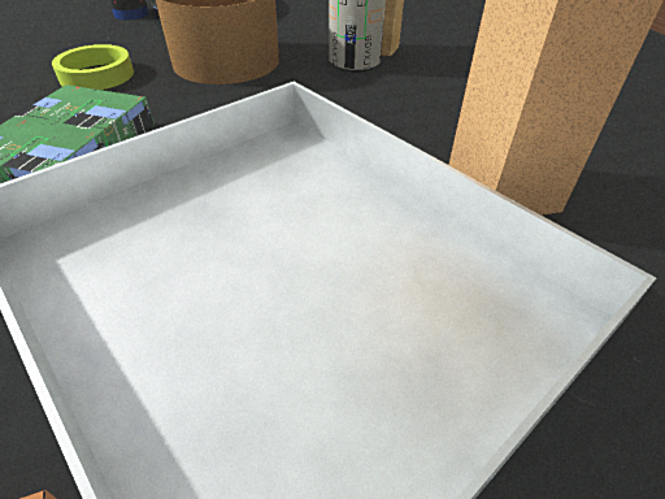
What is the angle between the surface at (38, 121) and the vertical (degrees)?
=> 90°
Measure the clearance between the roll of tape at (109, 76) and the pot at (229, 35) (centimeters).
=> 5.2 cm
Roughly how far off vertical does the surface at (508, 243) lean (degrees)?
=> 2°
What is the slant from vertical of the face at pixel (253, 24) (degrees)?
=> 0°
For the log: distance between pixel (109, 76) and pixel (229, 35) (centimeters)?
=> 16.5 cm
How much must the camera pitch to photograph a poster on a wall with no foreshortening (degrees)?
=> 44°
